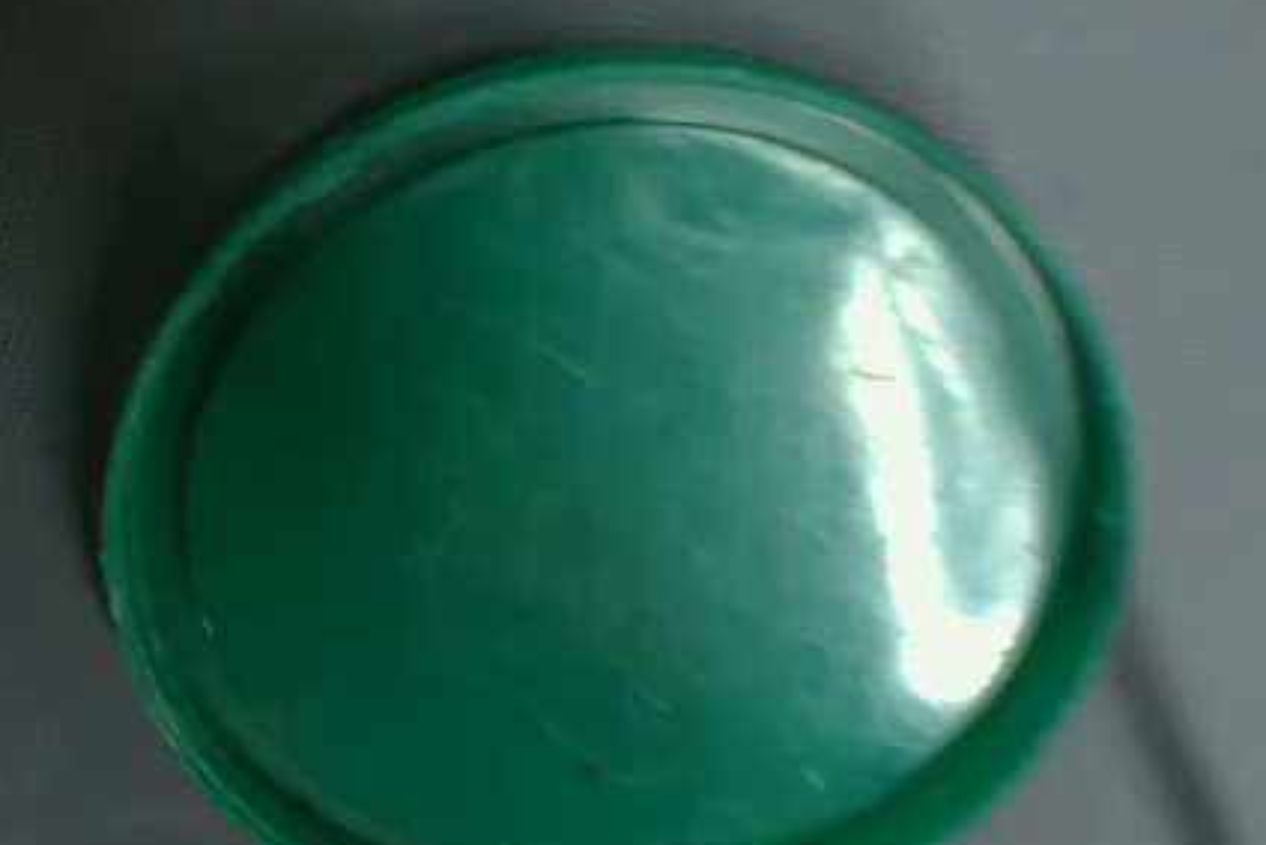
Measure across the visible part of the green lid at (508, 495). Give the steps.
Physical size ≈ 8.9 cm
Endpoints: (103, 495), (1127, 495)
Size in the image = 1127 − 103 = 1024 px
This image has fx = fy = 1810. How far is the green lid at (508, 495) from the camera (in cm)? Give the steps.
Depth = focal length × physical size ÷ size in the image = 1810 × 8.9 ÷ 1024 = 15.7 cm
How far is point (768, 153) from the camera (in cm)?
14.7
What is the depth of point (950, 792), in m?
0.17
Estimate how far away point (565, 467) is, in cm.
15.7
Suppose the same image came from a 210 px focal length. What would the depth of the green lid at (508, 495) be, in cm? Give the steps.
Depth = focal length × physical size ÷ size in the image = 210 × 8.9 ÷ 1024 = 1.8 cm
